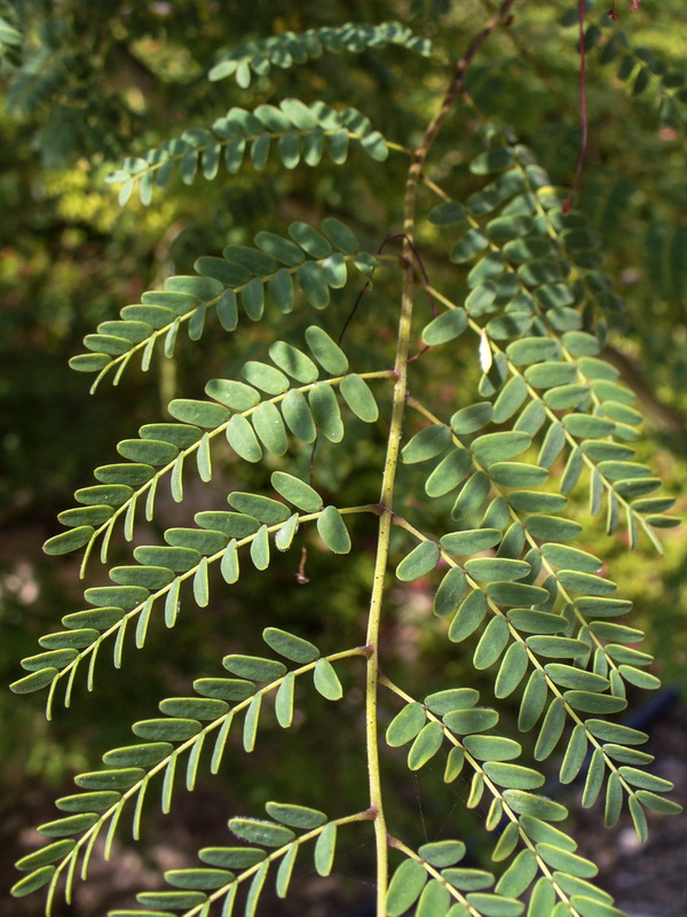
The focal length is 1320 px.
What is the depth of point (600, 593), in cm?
35.7
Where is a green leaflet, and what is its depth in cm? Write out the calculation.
Pixel: (261, 832)
Edges: (229, 825), (292, 838)
Apparent span = √((292 - 229)² + (838 - 825)²) = 64 px
True span ≈ 1.5 cm
Depth = focal length × true span / apparent span = 1320 × 1.5 / 64 = 30.9 cm
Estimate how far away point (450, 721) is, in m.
0.326
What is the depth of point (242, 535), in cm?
35.0
